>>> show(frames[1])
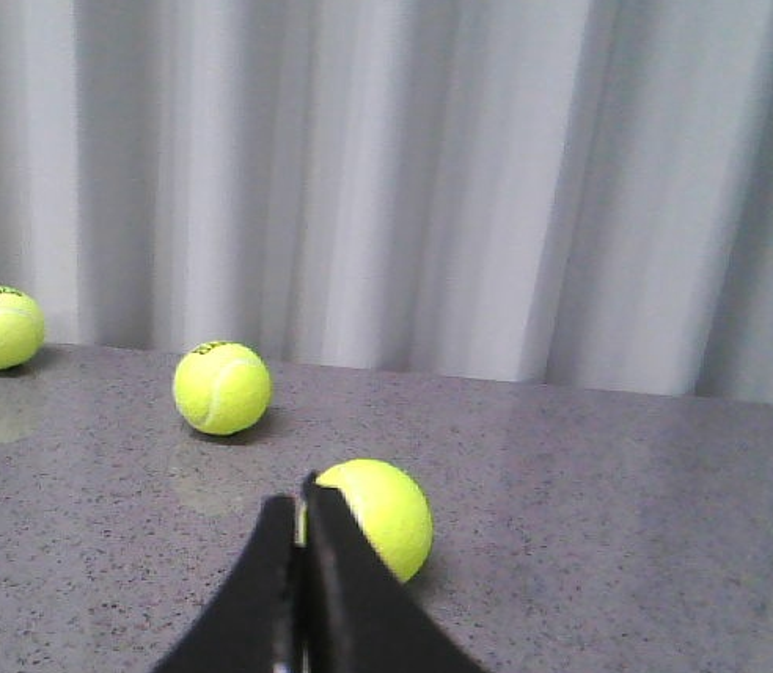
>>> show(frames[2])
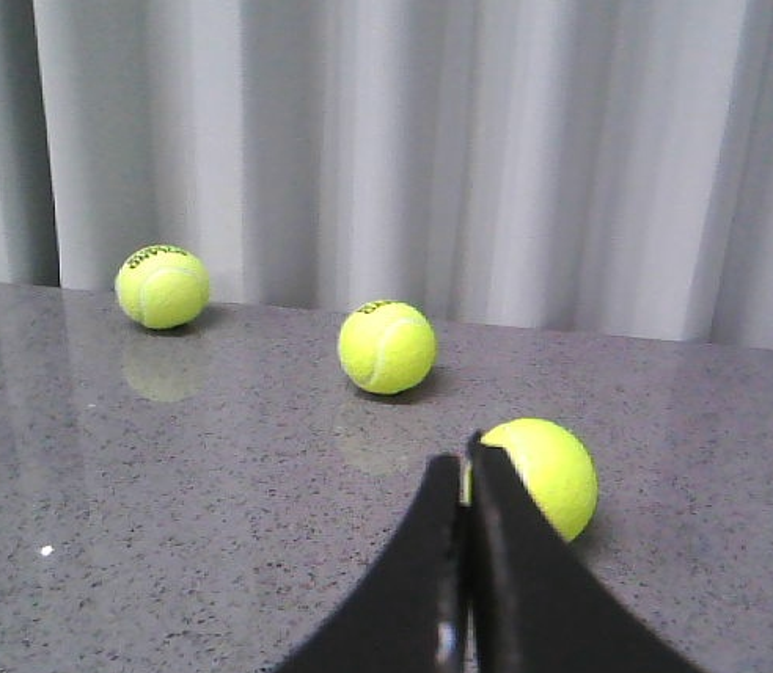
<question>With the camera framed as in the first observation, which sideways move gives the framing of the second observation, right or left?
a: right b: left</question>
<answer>b</answer>
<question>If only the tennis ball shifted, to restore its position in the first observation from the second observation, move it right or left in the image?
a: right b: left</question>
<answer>b</answer>
